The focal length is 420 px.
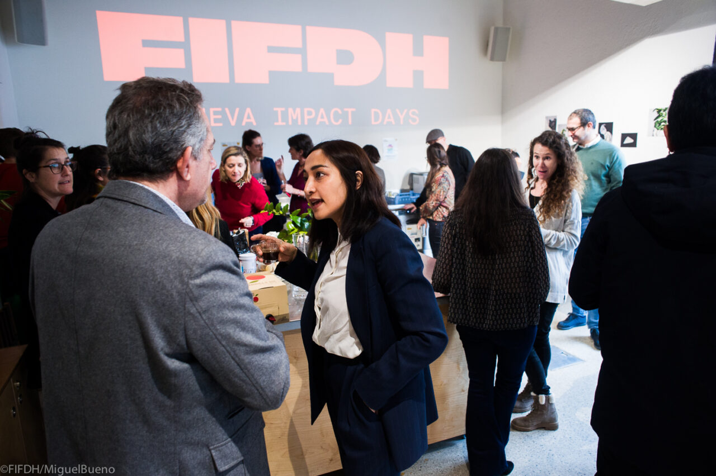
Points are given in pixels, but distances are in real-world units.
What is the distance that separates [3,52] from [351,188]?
4.48 m

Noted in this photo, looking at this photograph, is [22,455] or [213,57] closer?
[22,455]

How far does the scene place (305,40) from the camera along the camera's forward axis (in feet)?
16.5

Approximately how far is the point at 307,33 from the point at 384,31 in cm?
104

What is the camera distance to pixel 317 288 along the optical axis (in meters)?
1.36

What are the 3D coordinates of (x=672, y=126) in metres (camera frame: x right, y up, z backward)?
(0.80, 0.28, -1.08)

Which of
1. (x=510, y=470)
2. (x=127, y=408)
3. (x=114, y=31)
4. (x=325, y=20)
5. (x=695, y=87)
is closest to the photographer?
(x=127, y=408)

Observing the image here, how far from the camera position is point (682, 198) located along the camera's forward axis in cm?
98

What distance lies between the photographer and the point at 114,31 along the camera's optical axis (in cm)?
432

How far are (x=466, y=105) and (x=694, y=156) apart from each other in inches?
214

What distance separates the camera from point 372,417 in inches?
47.9

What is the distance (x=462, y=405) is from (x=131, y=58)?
15.0 ft

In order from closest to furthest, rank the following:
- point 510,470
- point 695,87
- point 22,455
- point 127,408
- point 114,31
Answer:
1. point 127,408
2. point 695,87
3. point 22,455
4. point 510,470
5. point 114,31

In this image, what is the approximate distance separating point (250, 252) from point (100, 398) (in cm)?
139

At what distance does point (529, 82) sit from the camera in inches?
224

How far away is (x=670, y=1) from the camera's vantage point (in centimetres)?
378

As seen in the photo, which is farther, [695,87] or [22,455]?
[22,455]

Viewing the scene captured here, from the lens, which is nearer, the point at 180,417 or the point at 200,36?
the point at 180,417

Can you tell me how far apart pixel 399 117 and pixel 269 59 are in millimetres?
1816

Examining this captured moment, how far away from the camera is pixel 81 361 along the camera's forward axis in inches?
29.3

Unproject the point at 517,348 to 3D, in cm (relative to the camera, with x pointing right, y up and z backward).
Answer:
(65, -45, -173)

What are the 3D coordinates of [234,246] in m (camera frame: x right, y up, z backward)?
(-0.63, -0.04, -2.14)

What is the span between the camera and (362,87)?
213 inches
